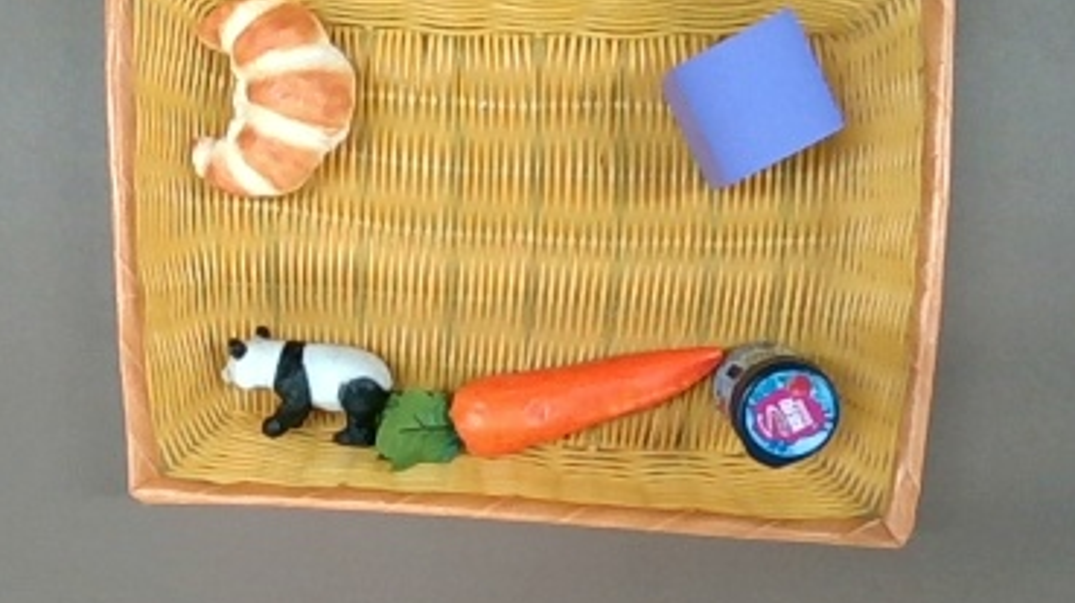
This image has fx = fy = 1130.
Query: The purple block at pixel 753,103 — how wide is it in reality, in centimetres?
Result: 6.6 centimetres.
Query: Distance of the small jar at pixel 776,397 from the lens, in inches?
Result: 20.5 inches.
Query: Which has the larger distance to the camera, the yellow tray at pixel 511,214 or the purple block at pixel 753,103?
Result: The yellow tray.
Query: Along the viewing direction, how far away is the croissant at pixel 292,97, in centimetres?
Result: 55.3 centimetres.
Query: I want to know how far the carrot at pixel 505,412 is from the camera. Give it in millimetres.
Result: 590 millimetres.
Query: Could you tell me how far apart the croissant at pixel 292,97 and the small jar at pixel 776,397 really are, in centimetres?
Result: 27.3 centimetres.
